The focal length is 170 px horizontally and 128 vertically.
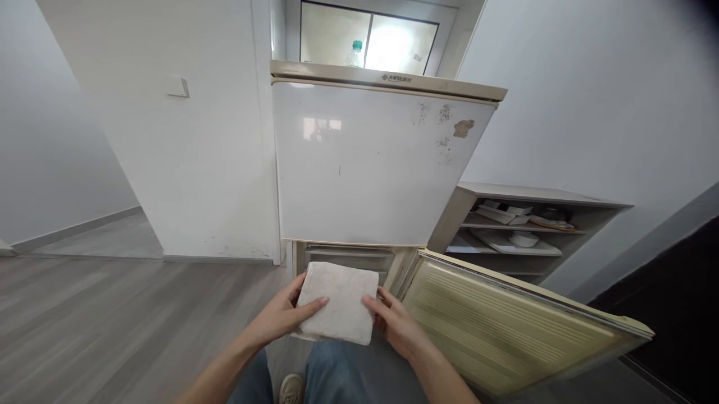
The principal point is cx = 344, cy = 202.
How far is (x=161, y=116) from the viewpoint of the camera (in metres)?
0.847

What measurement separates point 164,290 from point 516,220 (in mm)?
2237

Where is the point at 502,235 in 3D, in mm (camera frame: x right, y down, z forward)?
(1052, 292, 1162)

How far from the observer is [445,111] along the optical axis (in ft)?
1.284

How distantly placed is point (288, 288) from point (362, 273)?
0.131 metres

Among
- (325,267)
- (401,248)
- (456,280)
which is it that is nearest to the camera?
(325,267)

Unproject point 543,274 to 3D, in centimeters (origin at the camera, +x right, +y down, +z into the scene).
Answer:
(144.6, 69.2, 126.6)

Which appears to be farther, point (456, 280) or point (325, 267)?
point (456, 280)

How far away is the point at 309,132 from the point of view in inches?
47.37

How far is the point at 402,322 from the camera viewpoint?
26.3 cm

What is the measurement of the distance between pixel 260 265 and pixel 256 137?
1208 millimetres

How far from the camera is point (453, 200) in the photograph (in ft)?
2.975

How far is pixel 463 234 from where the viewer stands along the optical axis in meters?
1.245

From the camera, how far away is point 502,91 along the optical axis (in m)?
0.377

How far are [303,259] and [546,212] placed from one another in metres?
1.662

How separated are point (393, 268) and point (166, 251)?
1773mm

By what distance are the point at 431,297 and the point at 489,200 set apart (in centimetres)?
83.7

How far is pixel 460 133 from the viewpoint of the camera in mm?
422

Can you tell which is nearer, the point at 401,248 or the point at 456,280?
the point at 456,280

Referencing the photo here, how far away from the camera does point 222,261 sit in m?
1.406

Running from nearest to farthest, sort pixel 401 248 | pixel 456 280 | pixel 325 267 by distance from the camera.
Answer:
1. pixel 325 267
2. pixel 456 280
3. pixel 401 248

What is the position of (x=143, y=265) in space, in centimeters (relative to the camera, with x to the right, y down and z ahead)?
(-163.1, 67.4, 140.9)
